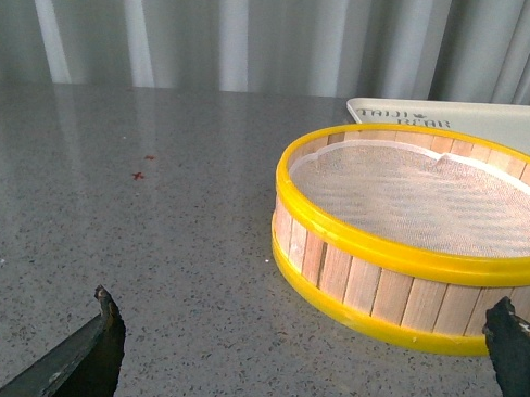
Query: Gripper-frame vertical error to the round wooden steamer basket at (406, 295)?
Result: down: 8.3 cm
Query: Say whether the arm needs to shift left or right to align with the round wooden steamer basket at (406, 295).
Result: right
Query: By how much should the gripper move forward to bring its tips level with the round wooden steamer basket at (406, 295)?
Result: ~11.4 cm
